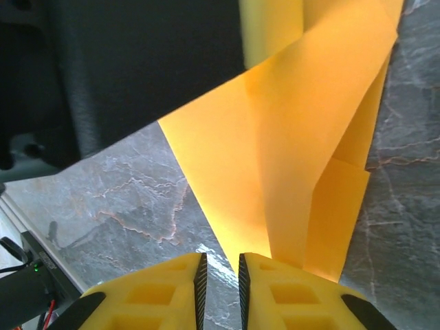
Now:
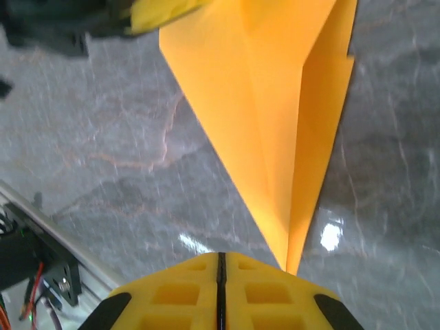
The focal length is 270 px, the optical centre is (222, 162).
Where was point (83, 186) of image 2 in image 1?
[93, 237]
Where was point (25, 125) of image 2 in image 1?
hidden
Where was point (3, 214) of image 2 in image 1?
[20, 243]
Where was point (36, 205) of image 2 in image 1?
[49, 240]
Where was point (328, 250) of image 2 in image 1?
out of view
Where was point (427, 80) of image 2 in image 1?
out of view
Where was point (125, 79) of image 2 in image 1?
[134, 148]
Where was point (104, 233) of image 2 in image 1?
hidden
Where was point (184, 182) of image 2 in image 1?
hidden
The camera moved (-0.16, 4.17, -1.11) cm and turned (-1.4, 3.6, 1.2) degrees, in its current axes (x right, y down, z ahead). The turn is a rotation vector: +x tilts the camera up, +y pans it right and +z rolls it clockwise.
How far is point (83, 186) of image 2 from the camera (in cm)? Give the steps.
Match in image 1: (93, 237)
Lens distortion: small
Corrected for the turn = (93, 237) rotated by (1.4, -3.6, -1.2) degrees = (74, 235)
Disparity in y = 235 - 186 = 49 px
Pixels from centre = 235 - 162 = 73 px
Depth = (focal length * move down - pixels from centre * move ahead) / disparity = (270 * 4.17 - 73 * (-1.11)) / 49 = (1125.9 - (-81.03)) / 49 = 1206.93 / 49 = 24.6 cm
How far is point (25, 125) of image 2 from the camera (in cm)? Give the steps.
Match in image 1: hidden, so can't triangulate
Depth ≈ 29.2 cm
